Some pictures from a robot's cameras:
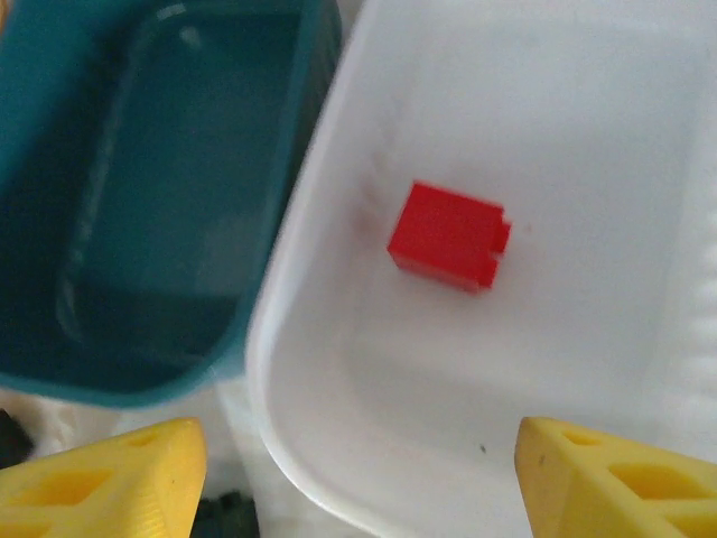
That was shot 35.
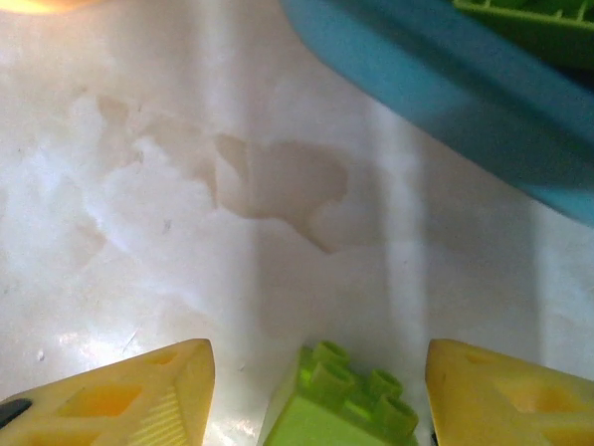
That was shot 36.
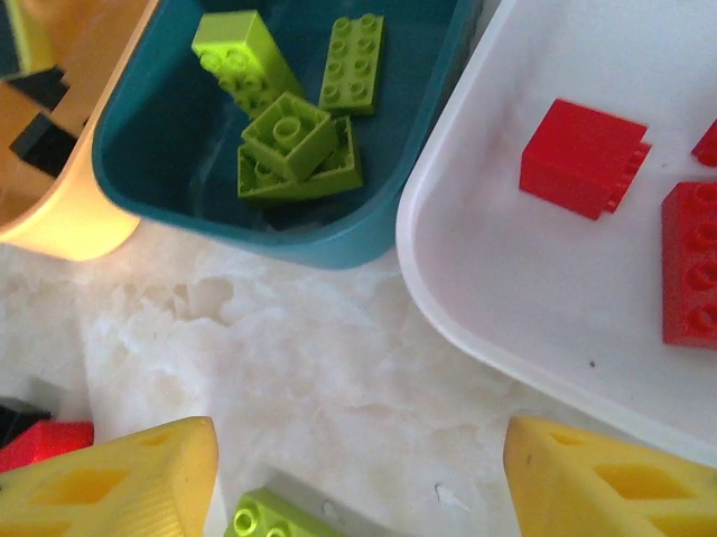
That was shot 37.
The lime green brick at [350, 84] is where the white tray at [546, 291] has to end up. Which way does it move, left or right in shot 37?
Left
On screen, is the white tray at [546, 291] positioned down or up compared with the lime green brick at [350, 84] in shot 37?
Down
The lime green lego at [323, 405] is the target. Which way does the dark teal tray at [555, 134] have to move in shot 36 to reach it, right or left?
Left
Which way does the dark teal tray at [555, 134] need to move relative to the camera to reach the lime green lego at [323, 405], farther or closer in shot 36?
Farther
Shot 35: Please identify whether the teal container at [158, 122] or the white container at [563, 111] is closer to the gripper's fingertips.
The white container
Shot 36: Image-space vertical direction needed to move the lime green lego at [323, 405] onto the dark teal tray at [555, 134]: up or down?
Up
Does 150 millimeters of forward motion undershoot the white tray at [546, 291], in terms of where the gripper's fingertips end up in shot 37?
No
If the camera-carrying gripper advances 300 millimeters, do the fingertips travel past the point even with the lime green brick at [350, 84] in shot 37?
Yes
